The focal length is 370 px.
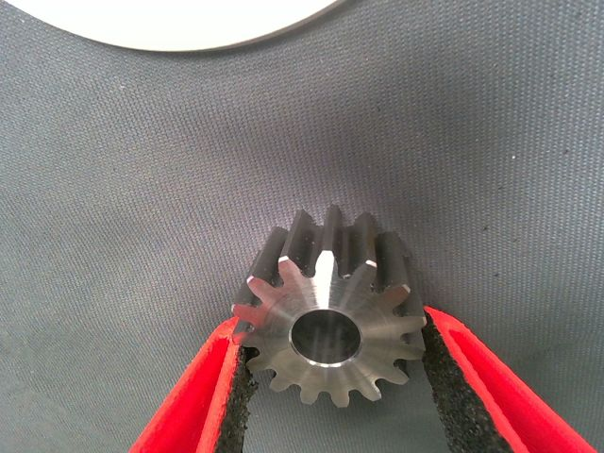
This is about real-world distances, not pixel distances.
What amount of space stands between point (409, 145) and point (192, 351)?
0.295ft

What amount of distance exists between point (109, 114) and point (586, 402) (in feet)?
0.516

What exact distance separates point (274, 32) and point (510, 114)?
0.053 meters

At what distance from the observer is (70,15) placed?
0.248 feet

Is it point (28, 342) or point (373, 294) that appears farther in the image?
point (28, 342)

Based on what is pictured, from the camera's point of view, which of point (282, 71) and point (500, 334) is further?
point (500, 334)

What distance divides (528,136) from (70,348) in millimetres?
150

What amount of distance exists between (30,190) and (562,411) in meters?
0.170

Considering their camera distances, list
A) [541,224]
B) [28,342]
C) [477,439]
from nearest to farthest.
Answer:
[477,439] < [541,224] < [28,342]

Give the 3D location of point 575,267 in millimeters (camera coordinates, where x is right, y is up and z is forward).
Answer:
(69, -9, 91)

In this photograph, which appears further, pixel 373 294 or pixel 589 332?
pixel 589 332

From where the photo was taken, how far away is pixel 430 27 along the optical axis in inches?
2.86

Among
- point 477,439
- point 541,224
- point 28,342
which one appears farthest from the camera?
point 28,342

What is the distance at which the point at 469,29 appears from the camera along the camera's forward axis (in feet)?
0.237

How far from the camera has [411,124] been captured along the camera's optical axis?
81mm

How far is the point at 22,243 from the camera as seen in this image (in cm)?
10.6

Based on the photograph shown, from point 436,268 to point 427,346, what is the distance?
0.80 inches

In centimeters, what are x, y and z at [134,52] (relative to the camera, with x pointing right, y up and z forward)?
(-3.8, 4.0, 8.0)

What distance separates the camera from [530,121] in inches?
3.08

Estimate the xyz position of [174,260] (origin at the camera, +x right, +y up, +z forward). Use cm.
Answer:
(-3.7, -0.8, 10.3)

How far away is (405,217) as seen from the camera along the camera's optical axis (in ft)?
0.297

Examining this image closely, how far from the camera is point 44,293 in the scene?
0.372ft

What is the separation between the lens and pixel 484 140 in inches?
3.18
